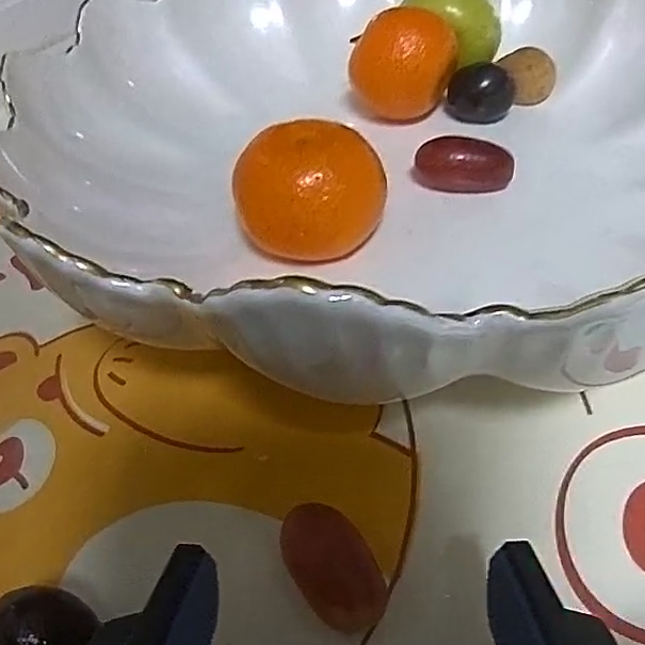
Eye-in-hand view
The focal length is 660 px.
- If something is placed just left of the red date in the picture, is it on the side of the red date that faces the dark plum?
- yes
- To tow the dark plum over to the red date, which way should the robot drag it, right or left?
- right
